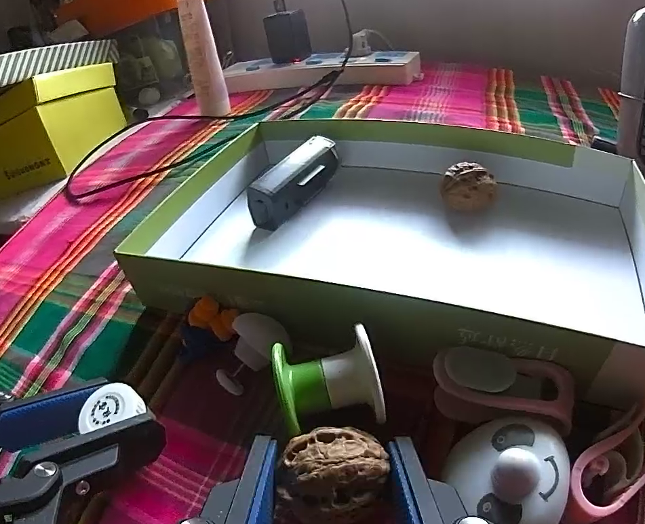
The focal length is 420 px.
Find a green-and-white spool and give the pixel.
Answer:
(327, 378)

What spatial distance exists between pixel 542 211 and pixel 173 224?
199mm

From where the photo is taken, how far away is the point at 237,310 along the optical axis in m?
0.162

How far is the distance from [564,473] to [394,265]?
12.0cm

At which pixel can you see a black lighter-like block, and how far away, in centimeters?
[294, 191], 22.7 centimeters

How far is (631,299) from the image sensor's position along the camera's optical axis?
0.154 m

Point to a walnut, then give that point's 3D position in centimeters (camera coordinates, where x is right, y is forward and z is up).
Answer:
(334, 474), at (0.3, 9.3, -5.2)

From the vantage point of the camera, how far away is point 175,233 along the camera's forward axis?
21.2cm

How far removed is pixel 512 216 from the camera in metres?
0.209

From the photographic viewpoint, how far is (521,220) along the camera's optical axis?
0.204 meters

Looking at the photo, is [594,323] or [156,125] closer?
[594,323]

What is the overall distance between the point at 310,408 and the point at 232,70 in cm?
50.1

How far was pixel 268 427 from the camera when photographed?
0.137 metres

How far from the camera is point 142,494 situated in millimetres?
122

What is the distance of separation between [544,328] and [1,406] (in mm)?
185

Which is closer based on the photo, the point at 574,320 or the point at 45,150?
the point at 574,320

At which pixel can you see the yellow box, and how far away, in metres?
(29, 137), 0.371 metres

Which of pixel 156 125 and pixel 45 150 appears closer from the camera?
pixel 45 150

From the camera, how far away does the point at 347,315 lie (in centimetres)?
13.9

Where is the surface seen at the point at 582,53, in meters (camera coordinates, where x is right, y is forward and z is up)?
(0.349, 0.445, 0.309)

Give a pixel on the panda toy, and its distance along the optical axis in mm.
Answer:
(511, 483), 90 mm

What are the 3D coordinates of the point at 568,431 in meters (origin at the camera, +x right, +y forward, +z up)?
(0.077, 0.106, -0.049)
